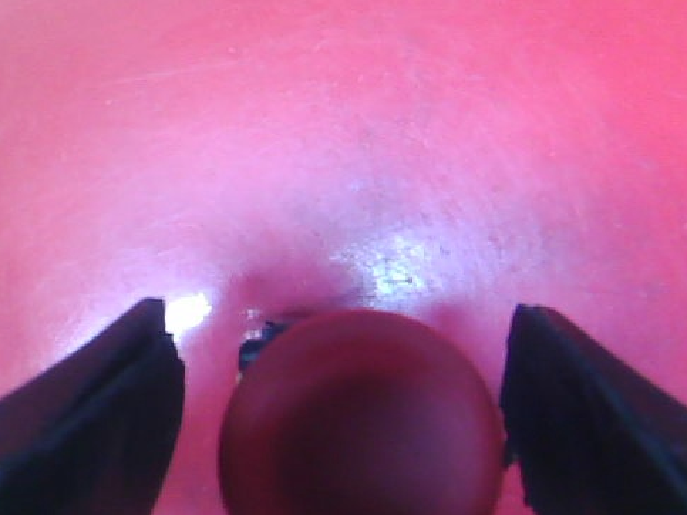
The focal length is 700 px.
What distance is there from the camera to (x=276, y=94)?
0.173 metres

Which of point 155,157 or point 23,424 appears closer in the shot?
point 23,424

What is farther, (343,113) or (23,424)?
(343,113)

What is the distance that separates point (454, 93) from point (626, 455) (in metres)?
0.114

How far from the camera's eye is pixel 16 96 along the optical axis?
0.170 meters

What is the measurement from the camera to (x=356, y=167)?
17.3 cm

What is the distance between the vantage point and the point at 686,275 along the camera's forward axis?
0.175m

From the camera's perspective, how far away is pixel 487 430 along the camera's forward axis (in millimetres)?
96

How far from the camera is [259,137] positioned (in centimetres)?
17.2

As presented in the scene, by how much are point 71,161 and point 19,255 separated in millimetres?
25

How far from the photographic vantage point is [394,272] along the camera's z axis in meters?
0.172

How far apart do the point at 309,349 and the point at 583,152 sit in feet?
0.367

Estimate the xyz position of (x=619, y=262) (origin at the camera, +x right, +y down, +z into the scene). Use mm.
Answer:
(69, 1, 175)

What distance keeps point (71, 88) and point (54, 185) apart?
24 millimetres

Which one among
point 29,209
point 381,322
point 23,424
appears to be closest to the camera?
point 23,424

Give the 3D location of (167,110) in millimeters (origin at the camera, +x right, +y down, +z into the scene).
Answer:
(-44, -37, 172)

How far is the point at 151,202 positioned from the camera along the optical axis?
170mm

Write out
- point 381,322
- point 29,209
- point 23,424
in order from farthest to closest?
point 29,209 → point 381,322 → point 23,424

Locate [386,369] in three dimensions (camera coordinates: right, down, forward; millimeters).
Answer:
(6, 15, 94)

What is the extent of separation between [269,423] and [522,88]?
11.9cm

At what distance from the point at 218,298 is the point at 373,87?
6.5 centimetres

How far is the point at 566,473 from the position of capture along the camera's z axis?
9.6 cm

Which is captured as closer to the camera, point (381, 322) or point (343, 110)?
point (381, 322)
